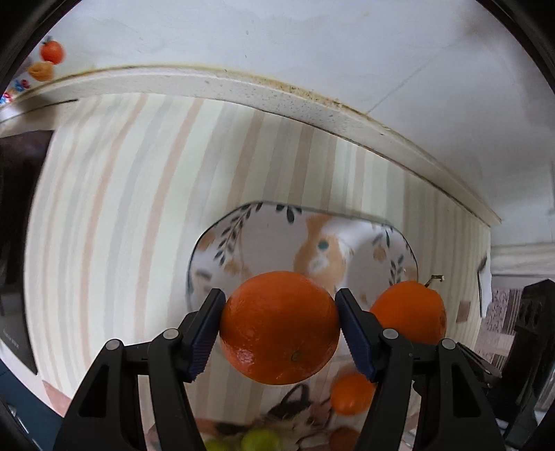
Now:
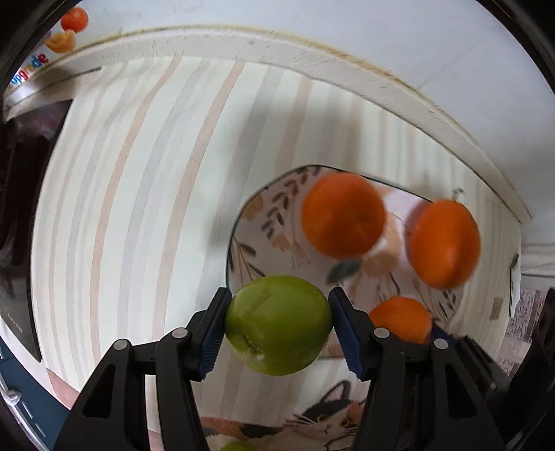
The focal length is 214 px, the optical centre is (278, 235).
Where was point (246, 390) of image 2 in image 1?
[215, 391]
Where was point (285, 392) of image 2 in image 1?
[249, 393]
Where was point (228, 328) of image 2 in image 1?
on the gripper
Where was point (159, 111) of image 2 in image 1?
[128, 150]
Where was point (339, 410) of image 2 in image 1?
[302, 410]
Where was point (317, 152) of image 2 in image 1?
[264, 187]
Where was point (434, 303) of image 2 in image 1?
hidden
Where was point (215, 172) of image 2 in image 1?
[177, 208]
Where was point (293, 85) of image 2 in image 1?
[246, 120]
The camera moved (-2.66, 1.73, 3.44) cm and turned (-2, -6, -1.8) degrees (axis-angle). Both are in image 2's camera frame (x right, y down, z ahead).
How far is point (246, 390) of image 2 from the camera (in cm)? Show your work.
Match in image 1: (215, 391)
Lens distortion: too large to triangulate
Depth by eye ≈ 17.8 cm
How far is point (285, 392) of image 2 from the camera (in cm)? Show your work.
Match in image 1: (249, 393)
Lens distortion: too large to triangulate
Depth by eye ≈ 18.4 cm
